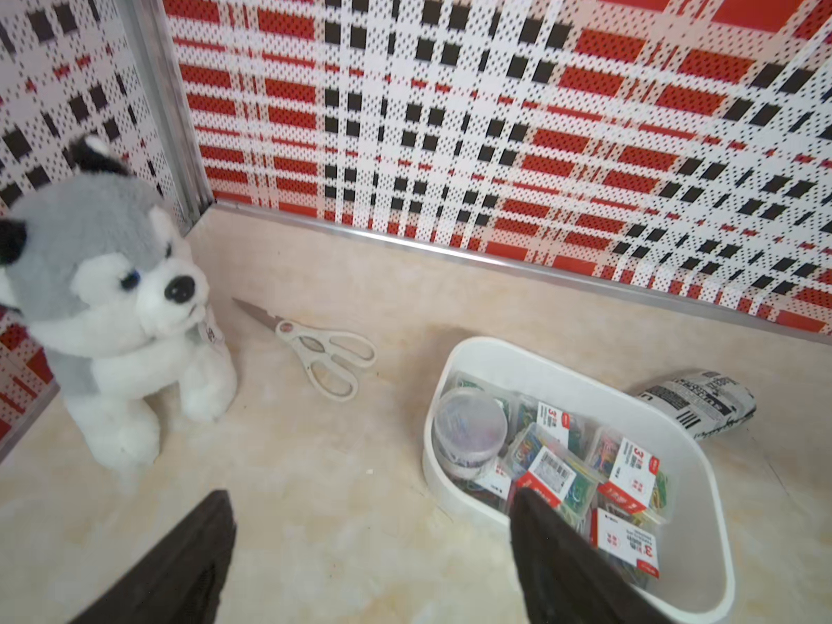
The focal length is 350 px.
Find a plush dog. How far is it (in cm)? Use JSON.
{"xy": [107, 314], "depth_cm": 21.7}
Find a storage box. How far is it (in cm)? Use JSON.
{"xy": [567, 378], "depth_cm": 37.2}
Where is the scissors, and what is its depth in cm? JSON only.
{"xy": [324, 351], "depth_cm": 41.4}
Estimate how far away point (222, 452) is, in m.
0.335
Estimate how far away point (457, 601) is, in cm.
28.5
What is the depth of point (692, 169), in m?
0.456
